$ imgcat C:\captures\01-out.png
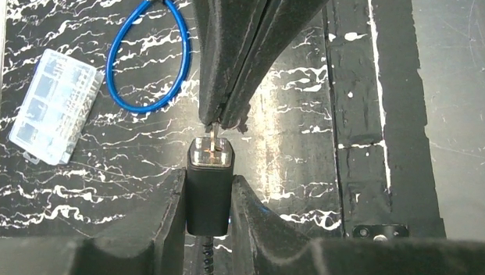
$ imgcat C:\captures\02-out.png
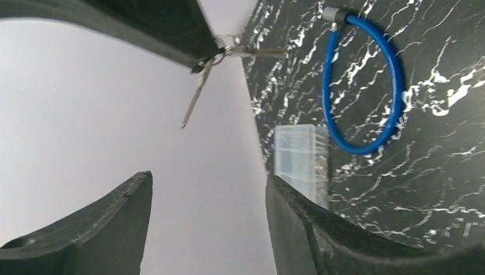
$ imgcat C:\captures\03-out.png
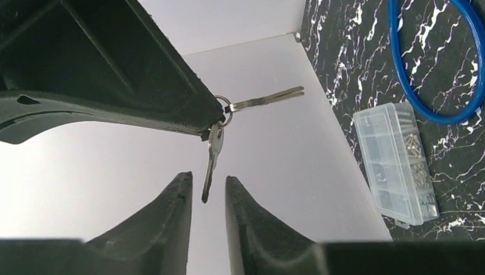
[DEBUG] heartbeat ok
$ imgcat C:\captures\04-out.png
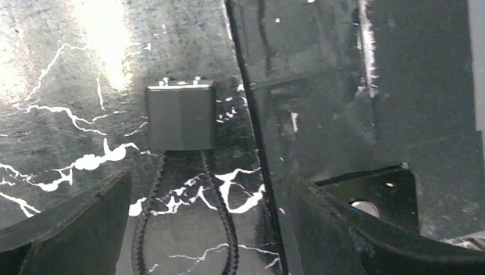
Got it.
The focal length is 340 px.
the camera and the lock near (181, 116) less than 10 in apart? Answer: Yes
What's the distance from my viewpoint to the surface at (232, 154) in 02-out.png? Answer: Close to 35.5 in.
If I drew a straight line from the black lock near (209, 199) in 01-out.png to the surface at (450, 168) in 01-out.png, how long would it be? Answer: I'd say 17.5 in.
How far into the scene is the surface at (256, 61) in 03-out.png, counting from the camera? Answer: The surface at (256, 61) in 03-out.png sits about 40.5 in away.
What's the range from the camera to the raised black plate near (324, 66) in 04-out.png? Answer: That's 7.2 in.
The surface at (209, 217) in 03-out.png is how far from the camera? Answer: The depth is 31.3 in.
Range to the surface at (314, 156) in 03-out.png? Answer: Approximately 34.4 in.
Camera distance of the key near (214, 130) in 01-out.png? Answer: 5.2 in or so.
